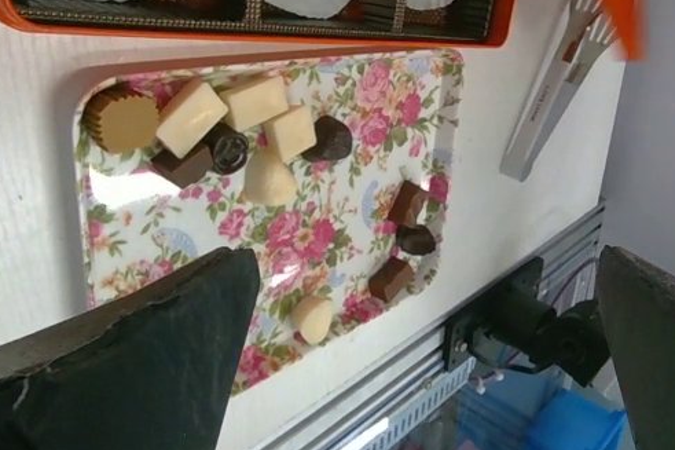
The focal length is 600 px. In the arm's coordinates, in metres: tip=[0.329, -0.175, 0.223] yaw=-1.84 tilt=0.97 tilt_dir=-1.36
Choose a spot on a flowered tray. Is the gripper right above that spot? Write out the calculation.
Flowered tray: pixel (319, 238)
Spot straight below the gripper: (59, 82)
Offset right in the picture ≈ 0.134 m
Offset up in the picture ≈ -0.150 m
Picture right, in the arm's axes = (cos(yaw), sin(yaw)) = (cos(-1.84), sin(-1.84)) = (-0.266, -0.964)
Picture up, in the arm's axes = (-sin(yaw), cos(yaw)) = (0.964, -0.266)
Move = offset right * picture right + offset up * picture up = 0.134 * (-0.266, -0.964) + (-0.150) * (0.964, -0.266) = (-0.180, -0.089) m
New position = tip + move = (0.329, -0.175) + (-0.180, -0.089) = (0.149, -0.264) m
Length of the move = sqrt((-0.180)^2 + (-0.089)^2) = 0.201 m
Lined up (within 0.02 m)? 0.201 >= 0.02, so no
